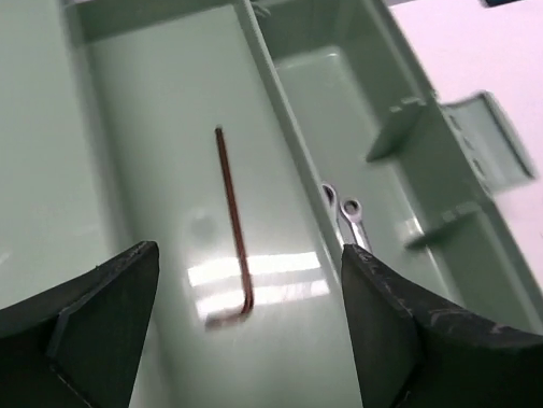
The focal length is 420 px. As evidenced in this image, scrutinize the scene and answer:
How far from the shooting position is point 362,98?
1.567 ft

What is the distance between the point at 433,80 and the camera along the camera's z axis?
1.632 feet

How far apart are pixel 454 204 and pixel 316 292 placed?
17.1cm

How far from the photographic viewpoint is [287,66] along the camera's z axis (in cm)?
49.1

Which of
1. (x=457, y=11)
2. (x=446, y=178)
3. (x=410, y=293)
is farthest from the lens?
(x=457, y=11)

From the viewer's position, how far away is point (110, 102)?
32.4cm

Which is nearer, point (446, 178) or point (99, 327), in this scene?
point (99, 327)

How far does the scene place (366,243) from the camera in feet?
1.389

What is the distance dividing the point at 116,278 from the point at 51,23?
9.36 inches

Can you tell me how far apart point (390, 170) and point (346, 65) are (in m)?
0.136

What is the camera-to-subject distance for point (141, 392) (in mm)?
193

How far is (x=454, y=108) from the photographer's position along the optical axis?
1.216ft

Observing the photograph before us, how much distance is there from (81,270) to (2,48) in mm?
161

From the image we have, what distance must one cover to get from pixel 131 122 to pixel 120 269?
0.760 ft

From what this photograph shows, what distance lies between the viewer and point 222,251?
0.294m

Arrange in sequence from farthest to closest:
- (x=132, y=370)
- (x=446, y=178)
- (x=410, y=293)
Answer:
(x=446, y=178) > (x=132, y=370) > (x=410, y=293)

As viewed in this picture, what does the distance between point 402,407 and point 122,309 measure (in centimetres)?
7.4

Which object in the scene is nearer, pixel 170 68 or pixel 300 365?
pixel 300 365

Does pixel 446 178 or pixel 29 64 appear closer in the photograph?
pixel 29 64

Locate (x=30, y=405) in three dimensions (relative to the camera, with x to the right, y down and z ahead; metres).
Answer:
(-0.041, 0.035, 0.071)

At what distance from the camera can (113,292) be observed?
10.8cm

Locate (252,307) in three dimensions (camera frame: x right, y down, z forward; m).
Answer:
(-0.013, 0.069, 0.282)

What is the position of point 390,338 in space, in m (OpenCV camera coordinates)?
(0.026, 0.029, 0.091)
